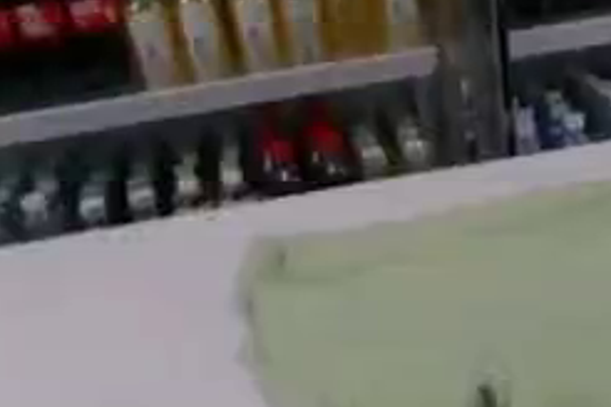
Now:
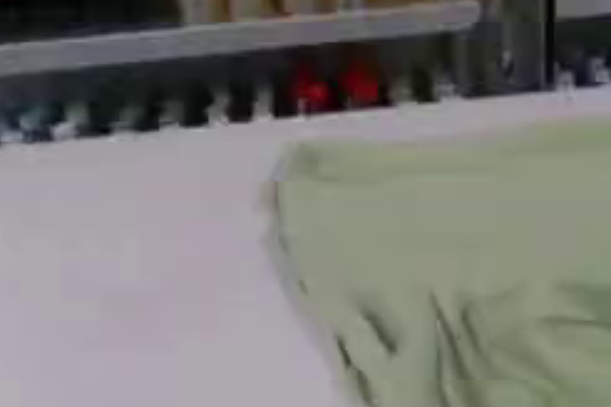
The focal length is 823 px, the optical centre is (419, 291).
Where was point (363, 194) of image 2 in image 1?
[331, 288]
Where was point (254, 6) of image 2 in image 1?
[214, 67]
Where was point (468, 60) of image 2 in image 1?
[429, 101]
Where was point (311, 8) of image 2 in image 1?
[271, 65]
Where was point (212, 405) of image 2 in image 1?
out of view
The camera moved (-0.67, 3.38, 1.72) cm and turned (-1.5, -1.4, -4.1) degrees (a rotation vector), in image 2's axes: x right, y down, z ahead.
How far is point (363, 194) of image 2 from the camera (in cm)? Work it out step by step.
In image 1: (331, 288)
Lens distortion: small
Without the rotation = (331, 288) rotated by (1.5, 1.4, 4.1) degrees = (352, 261)
Shift in y = 261 − 194 = 67 px
Pixels from centre = 261 − 291 = -30 px
Depth = (focal length × move down − pixels from centre × move ahead) ÷ shift = (823 × 3.38 − (-30) × 1.72) ÷ 67 = (2781.74 − (-51.6)) ÷ 67 = 2833.34 ÷ 67 = 42.3 cm
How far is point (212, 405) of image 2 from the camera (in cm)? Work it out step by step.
In image 1: out of view, so can't triangulate
Depth by eye ≈ 28.1 cm
